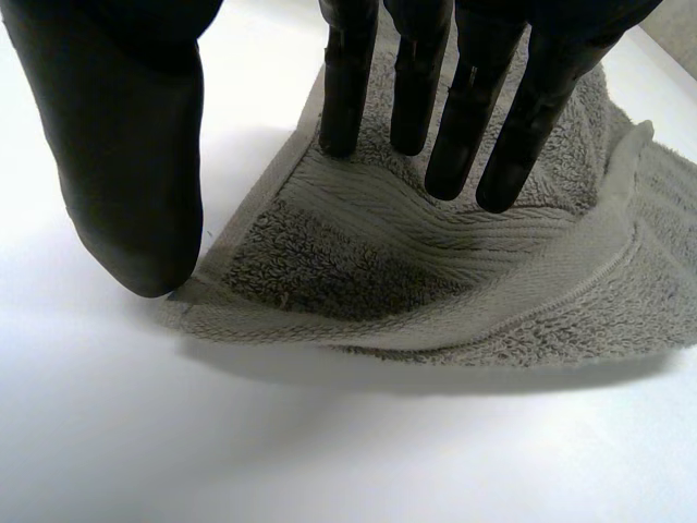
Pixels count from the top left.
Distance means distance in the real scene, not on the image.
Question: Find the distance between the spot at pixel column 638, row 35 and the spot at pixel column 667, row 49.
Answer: 56 mm

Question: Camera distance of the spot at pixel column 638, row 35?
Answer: 756 mm

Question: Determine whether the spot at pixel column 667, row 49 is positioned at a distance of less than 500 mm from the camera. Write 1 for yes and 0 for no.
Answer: 0

